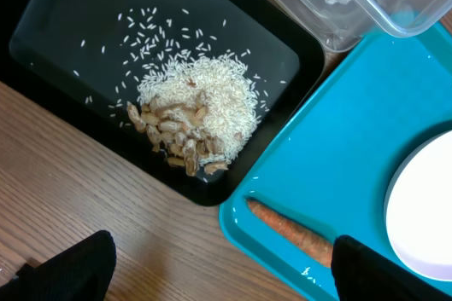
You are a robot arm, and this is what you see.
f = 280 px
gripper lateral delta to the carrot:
0.096 m right
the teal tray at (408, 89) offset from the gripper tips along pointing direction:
0.217 m
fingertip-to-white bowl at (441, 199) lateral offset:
0.251 m right
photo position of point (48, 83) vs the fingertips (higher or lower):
higher
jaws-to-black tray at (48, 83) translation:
0.176 m left, then 0.009 m up, then 0.204 m forward
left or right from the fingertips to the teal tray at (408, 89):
right
